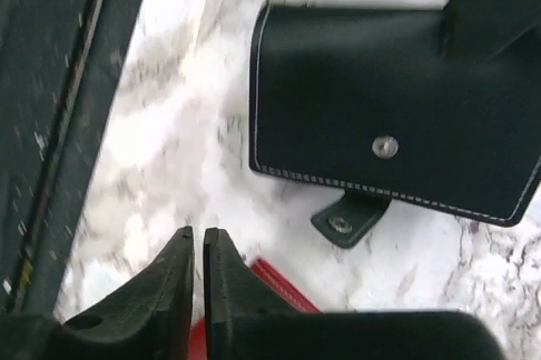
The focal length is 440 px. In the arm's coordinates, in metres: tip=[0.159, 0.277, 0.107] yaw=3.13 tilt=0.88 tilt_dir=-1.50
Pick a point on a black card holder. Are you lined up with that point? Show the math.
Black card holder: pixel (363, 109)
Going straight down, the gripper lands at: (227, 218)
Gap right in the image ~ 0.056 m
Gap up in the image ~ 0.045 m
Image right, in the arm's axes = (cos(yaw), sin(yaw)) = (cos(3.13), sin(3.13)) = (-1.000, 0.012)
Image up, in the arm's axes = (-sin(yaw), cos(yaw)) = (-0.012, -1.000)
Move = gap right * image right + gap up * image up = 0.056 * (-1.000, 0.012) + 0.045 * (-0.012, -1.000) = (-0.057, -0.044) m
Target = tip + move = (0.159, 0.277) + (-0.057, -0.044) = (0.102, 0.233) m
Length of the move = sqrt((-0.057)**2 + (-0.044)**2) = 0.072 m
Lined up (within 0.02 m)? 0.072 >= 0.02, so no
